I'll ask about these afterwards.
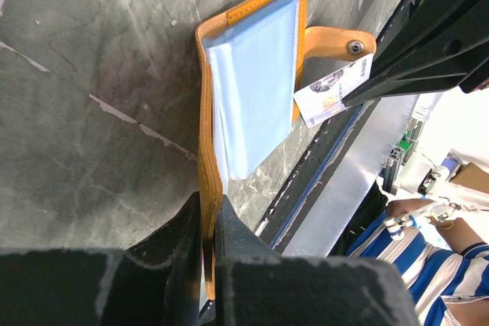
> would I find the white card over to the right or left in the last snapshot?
right
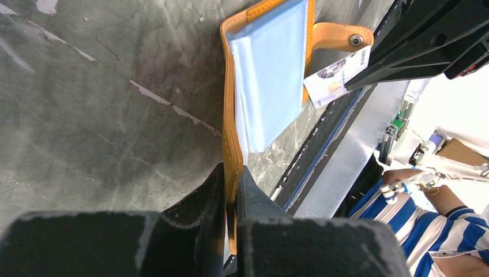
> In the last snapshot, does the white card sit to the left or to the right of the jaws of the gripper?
right
